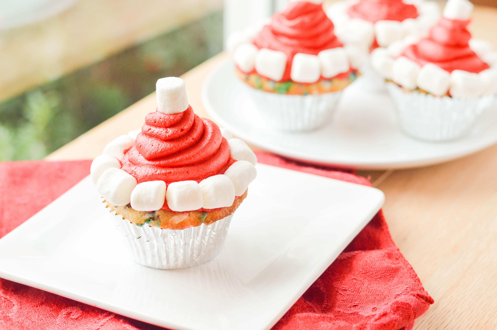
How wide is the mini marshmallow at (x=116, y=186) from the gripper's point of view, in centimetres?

1.6 centimetres

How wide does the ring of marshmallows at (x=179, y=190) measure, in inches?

3.0 inches

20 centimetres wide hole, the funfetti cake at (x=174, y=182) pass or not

yes

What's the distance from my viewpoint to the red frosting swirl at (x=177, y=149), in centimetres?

37.9 centimetres

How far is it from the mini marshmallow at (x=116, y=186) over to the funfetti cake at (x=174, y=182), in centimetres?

2.7 centimetres

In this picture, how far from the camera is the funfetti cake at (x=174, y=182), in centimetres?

37.2 centimetres

